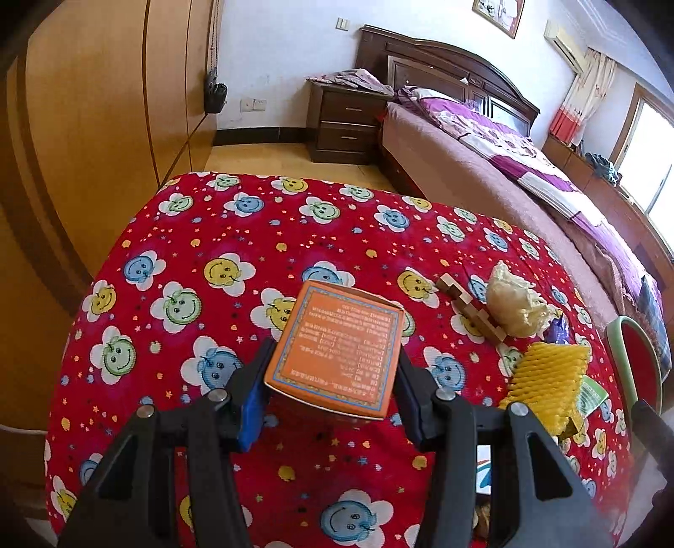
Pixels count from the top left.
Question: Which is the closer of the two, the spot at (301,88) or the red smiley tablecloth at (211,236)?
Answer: the red smiley tablecloth at (211,236)

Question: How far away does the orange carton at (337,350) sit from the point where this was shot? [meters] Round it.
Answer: 0.09 meters

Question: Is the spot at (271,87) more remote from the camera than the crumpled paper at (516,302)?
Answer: yes

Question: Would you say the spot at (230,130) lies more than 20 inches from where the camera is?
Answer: yes

